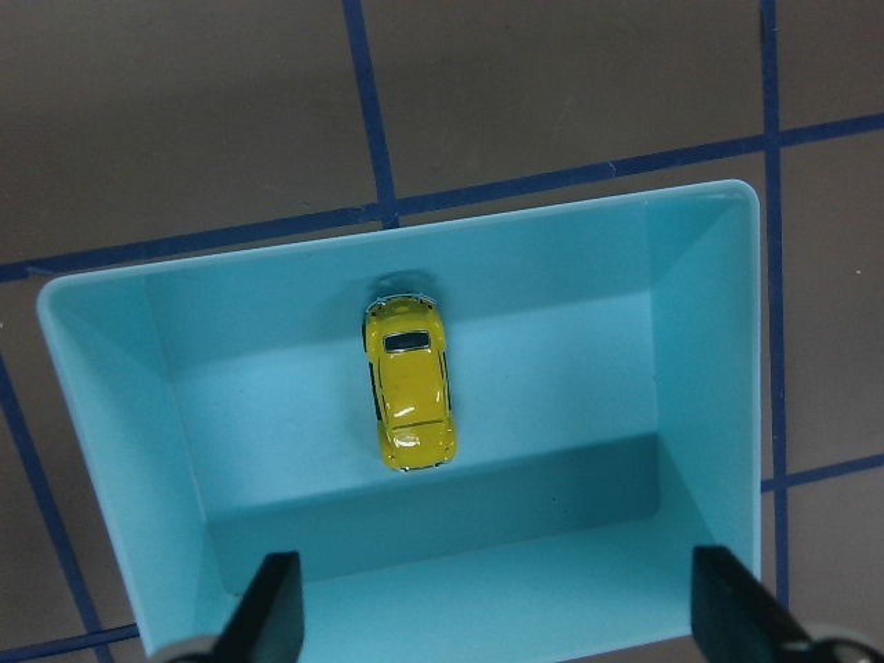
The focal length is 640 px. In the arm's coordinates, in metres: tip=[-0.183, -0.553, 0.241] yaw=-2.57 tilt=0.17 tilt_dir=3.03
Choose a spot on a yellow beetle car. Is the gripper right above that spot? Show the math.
Yellow beetle car: at (404, 332)
Going straight down, the gripper lands at: (419, 365)
Offset right in the picture ≈ -0.008 m
Offset up in the picture ≈ 0.019 m
Picture right, in the arm's axes = (cos(yaw), sin(yaw)) = (cos(-2.57), sin(-2.57)) = (-0.841, -0.541)
Picture up, in the arm's axes = (-sin(yaw), cos(yaw)) = (0.541, -0.841)
Move = offset right × picture right + offset up × picture up = -0.008 × (-0.841, -0.541) + 0.019 × (0.541, -0.841) = (0.017, -0.012) m
Goal = tip + move = (-0.183, -0.553) + (0.017, -0.012) = (-0.166, -0.565) m
Distance to move = √(0.017² + (-0.012)²) = 0.021 m
Lined up (within 0.02 m)? 0.021 ≥ 0.02, so no
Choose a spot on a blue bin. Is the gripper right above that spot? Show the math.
Blue bin: at (600, 316)
Going straight down, the gripper lands at: (419, 365)
Offset right in the picture ≈ 0.117 m
Offset up in the picture ≈ 0.017 m
Picture right, in the arm's axes = (cos(yaw), sin(yaw)) = (cos(-2.57), sin(-2.57)) = (-0.841, -0.541)
Picture up, in the arm's axes = (-sin(yaw), cos(yaw)) = (0.541, -0.841)
Move = offset right × picture right + offset up × picture up = 0.117 × (-0.841, -0.541) + 0.017 × (0.541, -0.841) = (-0.089, -0.078) m
Goal = tip + move = (-0.183, -0.553) + (-0.089, -0.078) = (-0.272, -0.631) m
Distance to move = √((-0.089)² + (-0.078)²) = 0.118 m
Lined up (within 0.02 m)? 0.118 ≥ 0.02, so no
